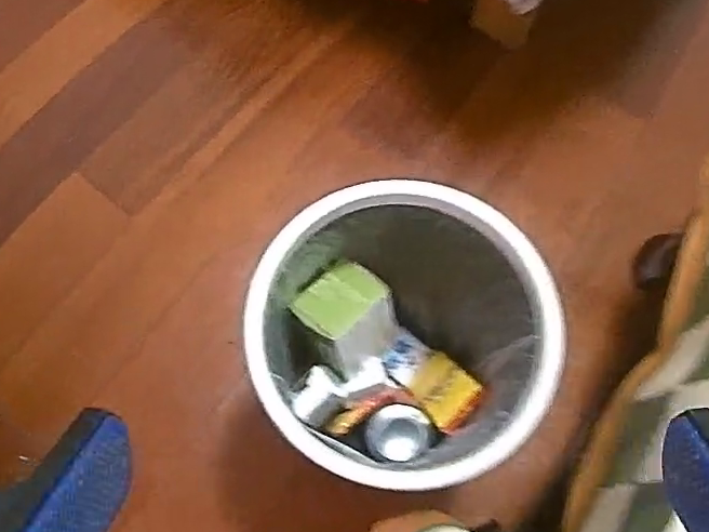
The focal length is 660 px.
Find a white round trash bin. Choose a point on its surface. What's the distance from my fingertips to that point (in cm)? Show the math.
Where the fingertips would meet: at (392, 395), depth ≈ 13.1 cm
White round trash bin: at (475, 291), depth ≈ 61.7 cm
Forward = object depth − fingertip depth = 61.7 − 13.1 = 48.6 cm
Right of the fingertips ≈ 7.6 cm
Down from the fingertips ≈ 3.0 cm
Distance = √(forward² + right² + down²) = √(48.6² + 7.6² + 3.0²) = 49.3 cm
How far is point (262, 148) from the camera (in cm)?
88.3
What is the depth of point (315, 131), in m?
0.904
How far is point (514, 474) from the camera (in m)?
0.732
